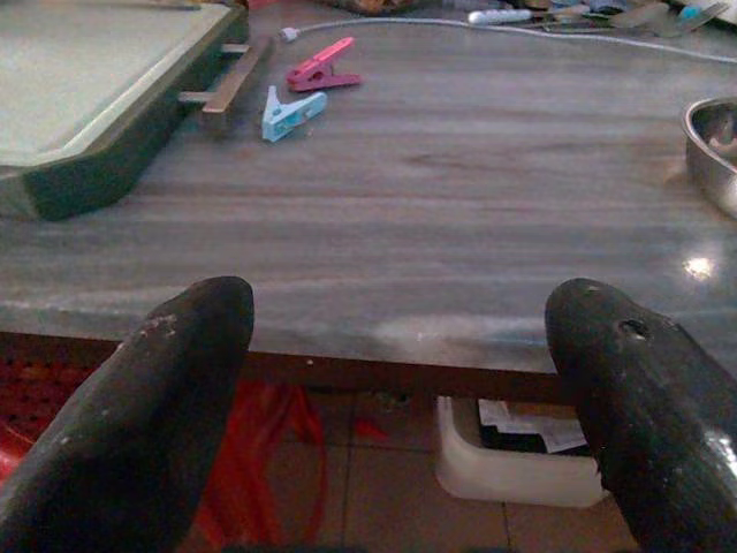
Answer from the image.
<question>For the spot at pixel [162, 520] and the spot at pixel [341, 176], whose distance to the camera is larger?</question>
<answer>The spot at pixel [341, 176], it's more distant.</answer>
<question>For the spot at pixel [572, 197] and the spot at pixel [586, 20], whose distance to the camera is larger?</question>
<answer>The spot at pixel [586, 20], it's more distant.</answer>
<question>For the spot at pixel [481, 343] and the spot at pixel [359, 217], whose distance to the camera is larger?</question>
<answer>The spot at pixel [359, 217], it's more distant.</answer>
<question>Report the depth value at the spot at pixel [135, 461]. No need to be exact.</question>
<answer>Depth: 6cm.</answer>
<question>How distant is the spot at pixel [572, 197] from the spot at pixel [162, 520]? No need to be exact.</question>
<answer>Somewhere around 21cm.</answer>
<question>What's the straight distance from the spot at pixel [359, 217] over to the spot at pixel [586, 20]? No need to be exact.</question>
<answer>I'd say 41cm.</answer>
